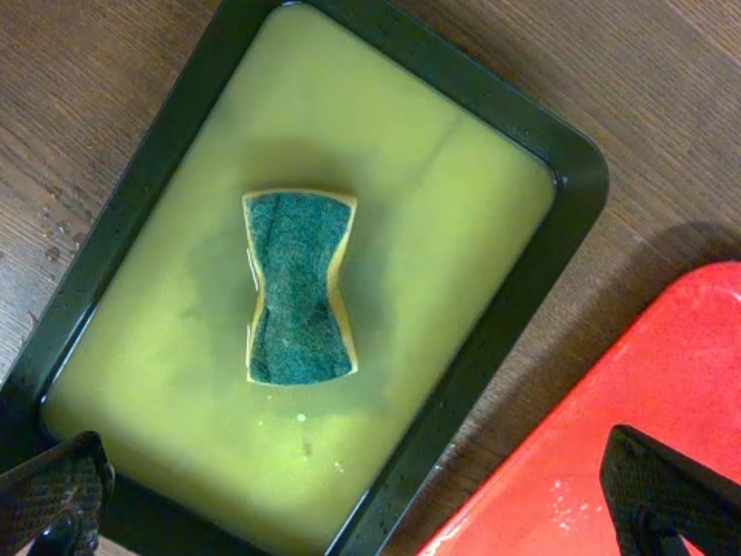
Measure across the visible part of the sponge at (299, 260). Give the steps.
Physical span ≈ 9.0 cm
Endpoints: (299, 190), (299, 383)
Span in the image = 383 - 190 = 193 px
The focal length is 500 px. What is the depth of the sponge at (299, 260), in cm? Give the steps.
Distance from the camera = focal length * physical span / span in the image = 500 * 9.0 / 193 = 23.3 cm
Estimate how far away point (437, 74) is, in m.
0.242
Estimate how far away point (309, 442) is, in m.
0.270
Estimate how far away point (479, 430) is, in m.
0.278
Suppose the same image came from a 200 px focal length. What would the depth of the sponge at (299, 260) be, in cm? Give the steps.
Distance from the camera = focal length * physical span / span in the image = 200 * 9.0 / 193 = 9.3 cm
